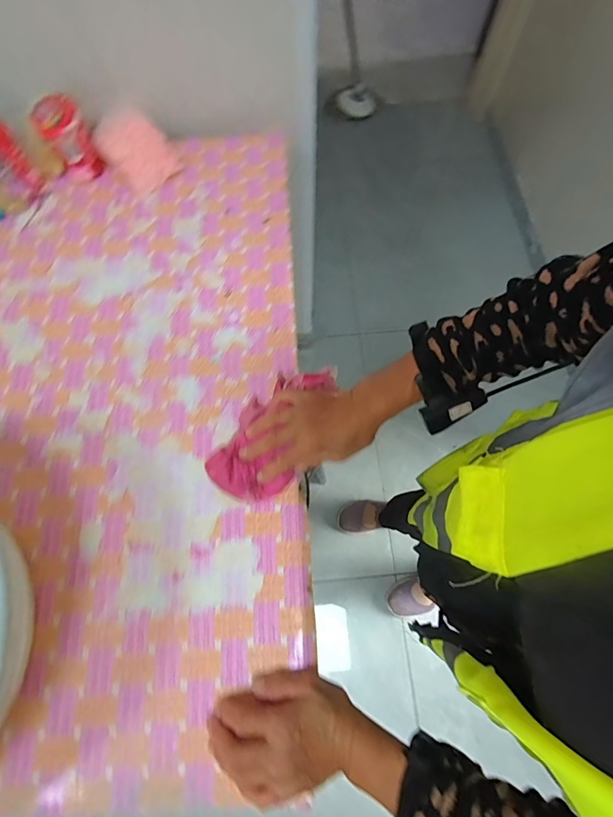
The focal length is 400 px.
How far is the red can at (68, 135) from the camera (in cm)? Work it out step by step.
Opposite edges: (47, 95), (89, 178)
Real span ≈ 14.4 cm
Span in the image = √((89 - 47)² + (178 - 95)²) = 93 px
Depth = focal length × real span / span in the image = 400 × 14.4 / 93 = 61.9 cm
